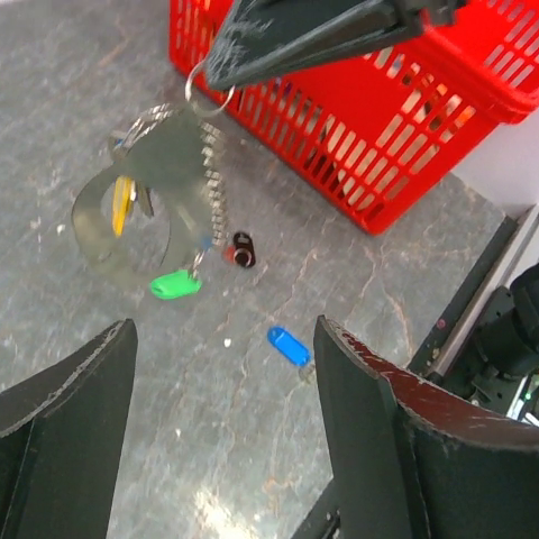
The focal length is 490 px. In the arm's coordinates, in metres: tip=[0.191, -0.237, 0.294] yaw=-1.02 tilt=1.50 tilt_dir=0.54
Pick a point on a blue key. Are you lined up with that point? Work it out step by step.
Blue key: pixel (281, 337)
Spot straight below the gripper: (139, 501)
Error right in the picture ≈ 0.124 m
Error up in the picture ≈ 0.155 m
Picture right, in the arm's axes = (cos(yaw), sin(yaw)) = (cos(-1.02), sin(-1.02)) = (0.523, -0.852)
Picture up, in the arm's axes = (-sin(yaw), cos(yaw)) = (0.852, 0.523)
Move = error right * picture right + error up * picture up = 0.124 * (0.523, -0.852) + 0.155 * (0.852, 0.523) = (0.197, -0.025) m
Goal = tip + move = (0.191, -0.237) + (0.197, -0.025) = (0.388, -0.262) m
Length of the move = sqrt(0.197^2 + (-0.025)^2) = 0.199 m
Lined up (within 0.02 m)? 0.199 >= 0.02, so no
